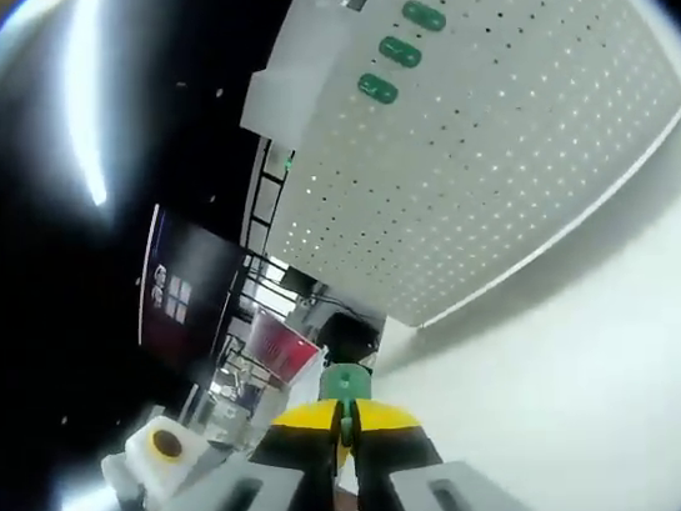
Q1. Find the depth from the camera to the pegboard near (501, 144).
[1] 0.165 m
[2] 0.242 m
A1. 2

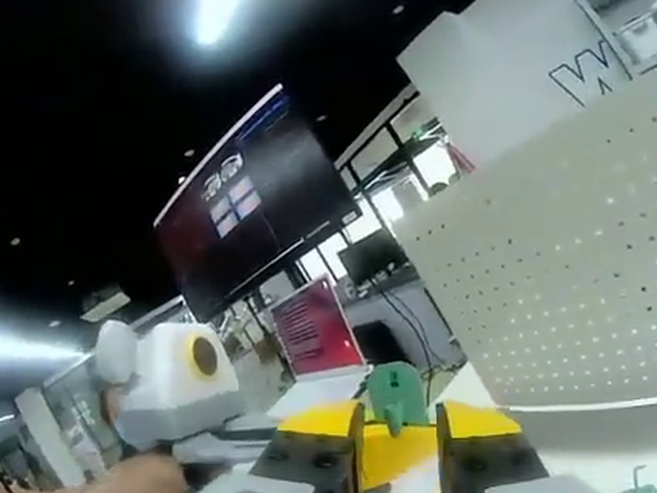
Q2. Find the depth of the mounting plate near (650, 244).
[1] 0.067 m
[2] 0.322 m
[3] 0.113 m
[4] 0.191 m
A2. 4

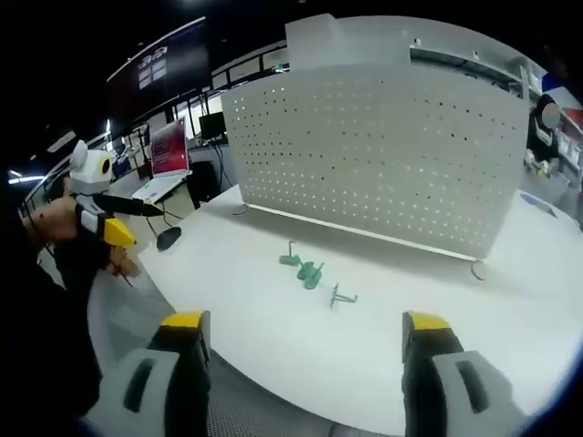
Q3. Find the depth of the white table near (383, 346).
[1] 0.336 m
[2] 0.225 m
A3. 2

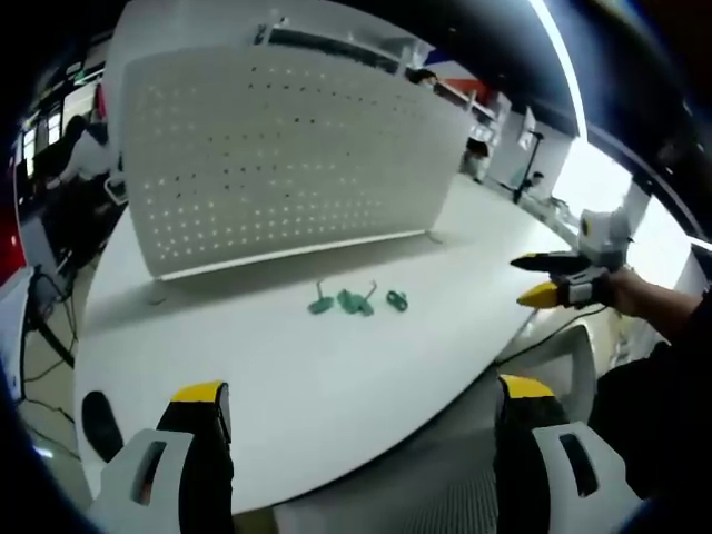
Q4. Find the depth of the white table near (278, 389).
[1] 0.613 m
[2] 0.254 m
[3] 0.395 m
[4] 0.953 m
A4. 2

